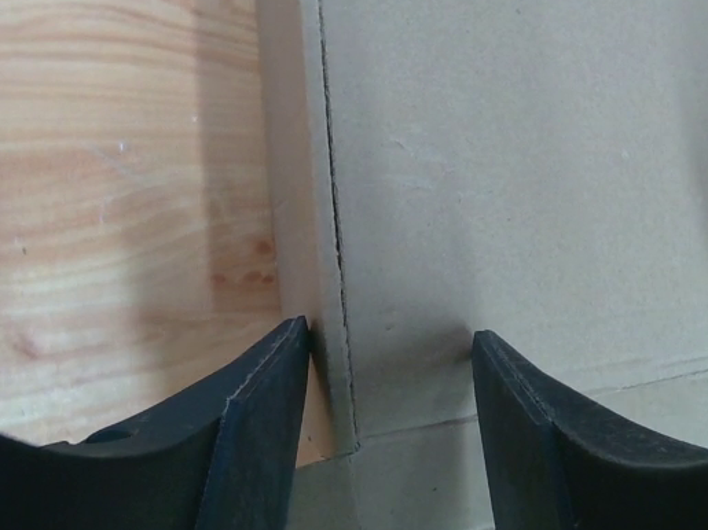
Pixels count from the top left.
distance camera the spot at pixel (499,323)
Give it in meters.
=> around 0.16 meters
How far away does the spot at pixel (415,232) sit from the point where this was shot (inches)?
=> around 6 inches
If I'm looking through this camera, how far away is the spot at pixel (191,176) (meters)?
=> around 0.19 meters
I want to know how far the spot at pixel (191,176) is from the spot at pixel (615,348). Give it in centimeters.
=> around 16 centimeters
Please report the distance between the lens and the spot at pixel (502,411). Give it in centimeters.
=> around 11 centimeters
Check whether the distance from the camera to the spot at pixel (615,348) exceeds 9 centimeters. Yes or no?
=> yes
